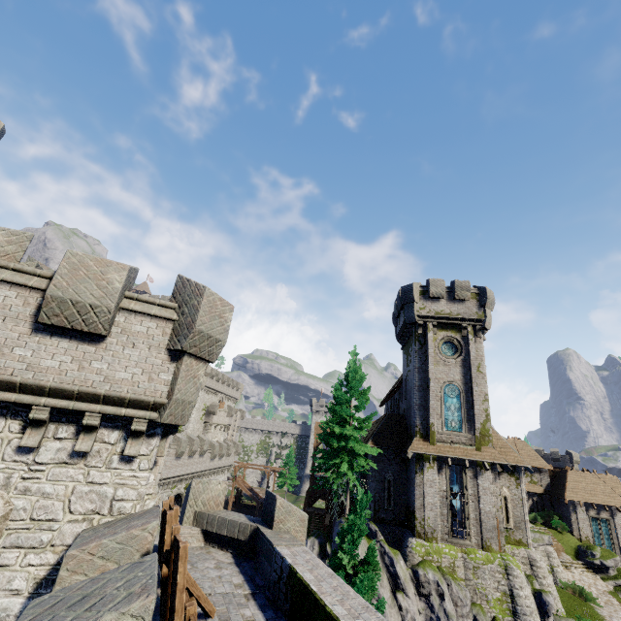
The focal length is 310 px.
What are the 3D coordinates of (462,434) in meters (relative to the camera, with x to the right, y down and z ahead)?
(11.80, 9.61, 24.12)

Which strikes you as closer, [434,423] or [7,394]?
[7,394]

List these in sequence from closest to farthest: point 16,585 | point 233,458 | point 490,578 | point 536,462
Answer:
1. point 16,585
2. point 490,578
3. point 536,462
4. point 233,458

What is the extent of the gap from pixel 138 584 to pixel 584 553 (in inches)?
1834

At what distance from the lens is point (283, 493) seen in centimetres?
7669

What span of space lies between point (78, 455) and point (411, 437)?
948 inches

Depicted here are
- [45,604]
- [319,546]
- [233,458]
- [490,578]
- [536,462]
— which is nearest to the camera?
[45,604]

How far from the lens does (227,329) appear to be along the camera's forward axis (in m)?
9.20

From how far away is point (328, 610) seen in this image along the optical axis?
5.90 metres

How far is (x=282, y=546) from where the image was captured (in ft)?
29.1

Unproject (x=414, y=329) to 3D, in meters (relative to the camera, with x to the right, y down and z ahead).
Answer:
(9.45, 1.71, 28.14)

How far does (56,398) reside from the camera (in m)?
6.97

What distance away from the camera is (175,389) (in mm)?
7742

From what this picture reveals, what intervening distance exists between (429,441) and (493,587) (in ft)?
29.9

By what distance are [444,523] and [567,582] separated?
15343 mm

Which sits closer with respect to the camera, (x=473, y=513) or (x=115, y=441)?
(x=115, y=441)

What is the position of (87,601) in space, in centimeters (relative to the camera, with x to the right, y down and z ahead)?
(-268, 349, 373)

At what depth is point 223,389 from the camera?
211ft

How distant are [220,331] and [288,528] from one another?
7.03 metres

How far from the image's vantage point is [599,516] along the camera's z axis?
117 feet

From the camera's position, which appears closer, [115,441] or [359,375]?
[115,441]

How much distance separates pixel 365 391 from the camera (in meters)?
25.4

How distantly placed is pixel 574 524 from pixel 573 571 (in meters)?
7.60
